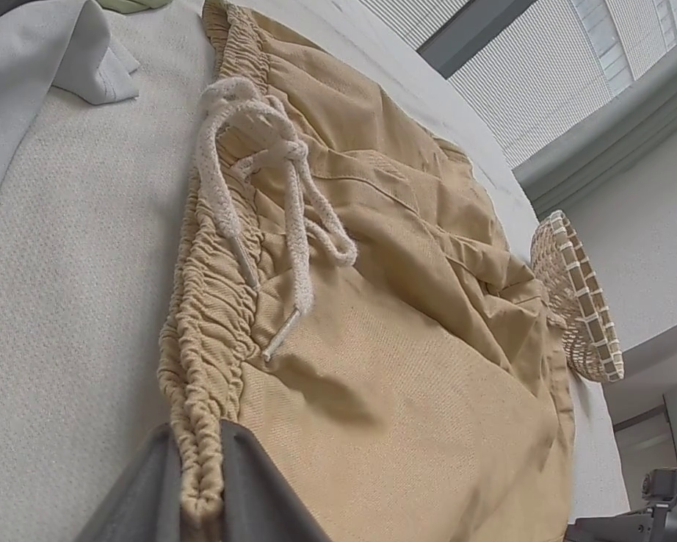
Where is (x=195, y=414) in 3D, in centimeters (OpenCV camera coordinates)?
(-3.0, 3.4, 8.0)

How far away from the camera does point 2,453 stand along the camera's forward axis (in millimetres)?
65

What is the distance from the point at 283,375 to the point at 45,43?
0.464ft

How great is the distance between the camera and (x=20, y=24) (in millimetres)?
76

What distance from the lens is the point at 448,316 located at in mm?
246

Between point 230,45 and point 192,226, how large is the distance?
0.128 m

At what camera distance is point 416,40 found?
1.310 metres

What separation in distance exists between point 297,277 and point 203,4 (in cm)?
25.5

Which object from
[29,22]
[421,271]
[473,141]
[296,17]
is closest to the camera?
[29,22]

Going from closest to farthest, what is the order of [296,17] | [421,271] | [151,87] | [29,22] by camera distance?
1. [29,22]
2. [151,87]
3. [421,271]
4. [296,17]

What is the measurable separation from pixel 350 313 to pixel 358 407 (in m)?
0.042

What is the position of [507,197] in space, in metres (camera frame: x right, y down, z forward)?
(0.366, -0.146, 0.826)

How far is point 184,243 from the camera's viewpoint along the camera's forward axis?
0.115 metres

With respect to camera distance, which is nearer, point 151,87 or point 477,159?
point 151,87

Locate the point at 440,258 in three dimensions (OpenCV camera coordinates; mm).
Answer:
(60, -6, 233)

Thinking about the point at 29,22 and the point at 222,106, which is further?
the point at 222,106

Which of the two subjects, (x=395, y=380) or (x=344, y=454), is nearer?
(x=344, y=454)

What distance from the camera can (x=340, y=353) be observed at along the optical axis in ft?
0.522

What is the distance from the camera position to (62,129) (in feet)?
0.363

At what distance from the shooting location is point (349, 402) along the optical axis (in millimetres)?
155

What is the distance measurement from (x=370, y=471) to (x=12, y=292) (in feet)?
0.476

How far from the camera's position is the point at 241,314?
11.5 centimetres

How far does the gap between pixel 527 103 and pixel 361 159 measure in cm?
163.9
